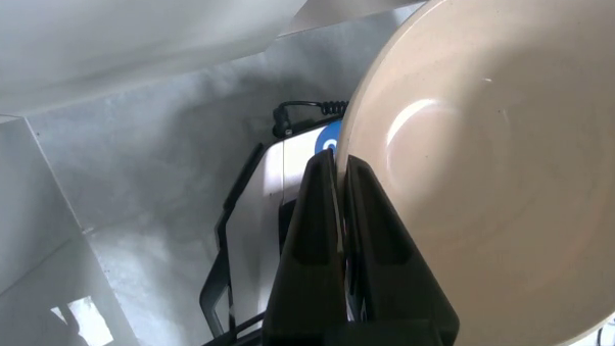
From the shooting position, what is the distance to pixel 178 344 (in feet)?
2.395

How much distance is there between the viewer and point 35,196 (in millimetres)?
529

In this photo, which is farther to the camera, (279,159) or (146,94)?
(146,94)

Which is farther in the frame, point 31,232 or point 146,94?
point 146,94

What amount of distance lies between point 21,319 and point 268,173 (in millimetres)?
355

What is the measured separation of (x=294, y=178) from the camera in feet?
1.698

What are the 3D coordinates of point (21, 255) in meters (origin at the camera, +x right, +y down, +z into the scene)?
(-0.385, 0.111, 0.443)

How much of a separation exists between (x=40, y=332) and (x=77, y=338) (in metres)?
0.087

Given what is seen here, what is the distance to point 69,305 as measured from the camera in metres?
0.510

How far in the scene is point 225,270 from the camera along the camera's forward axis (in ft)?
1.715

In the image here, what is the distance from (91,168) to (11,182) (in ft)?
0.504

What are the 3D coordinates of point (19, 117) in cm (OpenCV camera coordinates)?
(-49.5, -9.5, 57.2)

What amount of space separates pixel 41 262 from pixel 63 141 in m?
0.243

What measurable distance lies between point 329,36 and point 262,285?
568 millimetres

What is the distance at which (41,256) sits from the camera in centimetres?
48.6

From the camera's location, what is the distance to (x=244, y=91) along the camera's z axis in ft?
2.357

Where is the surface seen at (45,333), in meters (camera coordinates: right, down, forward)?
(-0.347, 0.212, 0.431)

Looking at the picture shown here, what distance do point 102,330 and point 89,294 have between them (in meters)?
0.068

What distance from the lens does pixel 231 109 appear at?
0.713 m

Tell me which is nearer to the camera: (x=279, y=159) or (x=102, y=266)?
(x=279, y=159)

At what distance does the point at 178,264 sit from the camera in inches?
28.05
